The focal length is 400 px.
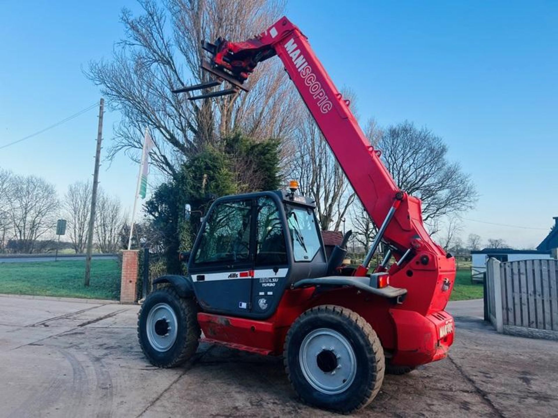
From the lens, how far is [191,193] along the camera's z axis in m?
12.5

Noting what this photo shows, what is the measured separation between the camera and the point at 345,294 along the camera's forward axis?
4695 millimetres

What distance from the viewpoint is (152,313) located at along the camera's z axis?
19.4 ft

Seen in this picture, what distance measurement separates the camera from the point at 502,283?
29.8ft

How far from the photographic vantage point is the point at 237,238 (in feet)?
17.5

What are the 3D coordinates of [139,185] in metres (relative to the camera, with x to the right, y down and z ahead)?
(-4.69, -0.78, 13.48)

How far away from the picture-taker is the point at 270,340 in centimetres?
473

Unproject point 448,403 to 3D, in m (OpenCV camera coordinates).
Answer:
(1.86, 2.14, 4.40)

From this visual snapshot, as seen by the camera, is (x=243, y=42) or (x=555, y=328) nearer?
(x=243, y=42)

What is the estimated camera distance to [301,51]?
5.80 meters

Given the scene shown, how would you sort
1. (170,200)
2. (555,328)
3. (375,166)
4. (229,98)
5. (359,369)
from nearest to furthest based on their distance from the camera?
1. (359,369)
2. (375,166)
3. (555,328)
4. (170,200)
5. (229,98)

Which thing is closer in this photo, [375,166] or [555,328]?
[375,166]

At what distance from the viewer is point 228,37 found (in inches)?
654

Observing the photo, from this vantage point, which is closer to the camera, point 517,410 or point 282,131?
point 517,410

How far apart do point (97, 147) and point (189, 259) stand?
42.9 feet

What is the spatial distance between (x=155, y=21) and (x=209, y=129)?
17.9 ft

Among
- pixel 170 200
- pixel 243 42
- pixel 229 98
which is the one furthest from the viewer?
pixel 229 98

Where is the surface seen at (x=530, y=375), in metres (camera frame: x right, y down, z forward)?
(3.50, 2.32, 5.57)

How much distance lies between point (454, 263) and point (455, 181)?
1183 inches

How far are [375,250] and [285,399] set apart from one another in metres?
1.95

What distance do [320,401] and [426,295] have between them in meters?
1.56

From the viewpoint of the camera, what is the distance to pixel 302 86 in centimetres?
569

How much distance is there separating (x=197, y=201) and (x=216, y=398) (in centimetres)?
890
